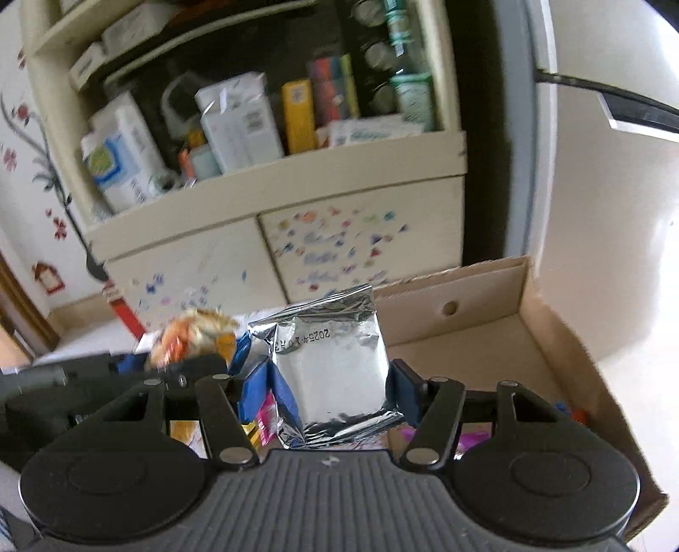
pixel (72, 251) camera distance	86.3 cm
pixel (326, 237) camera distance	39.9 cm
pixel (312, 263) camera distance	42.1 cm
